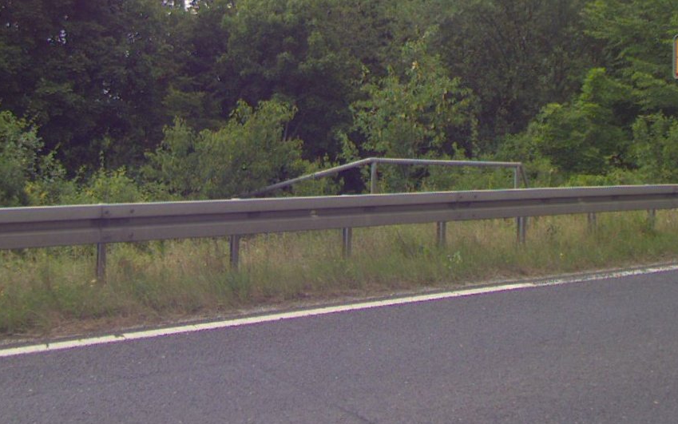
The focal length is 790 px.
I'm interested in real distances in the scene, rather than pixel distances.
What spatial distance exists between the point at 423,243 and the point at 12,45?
1889 cm

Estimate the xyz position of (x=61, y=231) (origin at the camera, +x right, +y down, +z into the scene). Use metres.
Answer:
(-2.15, 0.16, 5.91)

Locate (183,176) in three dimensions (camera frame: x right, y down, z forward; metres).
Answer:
(-1.97, -0.42, 9.80)

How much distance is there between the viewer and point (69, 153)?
35.1 metres

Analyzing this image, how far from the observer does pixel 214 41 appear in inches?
1230

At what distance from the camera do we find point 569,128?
19.6 meters

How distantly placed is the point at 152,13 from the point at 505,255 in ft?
76.1

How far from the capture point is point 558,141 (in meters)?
19.9

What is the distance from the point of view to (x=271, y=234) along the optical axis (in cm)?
871

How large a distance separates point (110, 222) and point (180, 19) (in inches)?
978

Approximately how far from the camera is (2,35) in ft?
78.0

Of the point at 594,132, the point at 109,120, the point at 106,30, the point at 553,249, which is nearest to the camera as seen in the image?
the point at 553,249

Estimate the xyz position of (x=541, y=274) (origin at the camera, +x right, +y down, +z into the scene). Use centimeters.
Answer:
(191, 55, 812)

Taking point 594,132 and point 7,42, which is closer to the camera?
point 594,132

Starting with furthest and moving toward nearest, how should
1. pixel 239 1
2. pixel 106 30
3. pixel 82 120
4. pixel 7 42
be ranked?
1. pixel 239 1
2. pixel 106 30
3. pixel 82 120
4. pixel 7 42

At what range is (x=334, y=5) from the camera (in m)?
31.9

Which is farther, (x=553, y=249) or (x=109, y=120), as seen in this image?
(x=109, y=120)

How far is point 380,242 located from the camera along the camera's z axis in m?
8.56

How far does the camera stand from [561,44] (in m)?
23.4

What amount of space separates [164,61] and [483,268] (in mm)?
23563

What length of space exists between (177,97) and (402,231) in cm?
2075

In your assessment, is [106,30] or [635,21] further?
[106,30]

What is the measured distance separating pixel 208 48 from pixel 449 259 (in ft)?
80.8
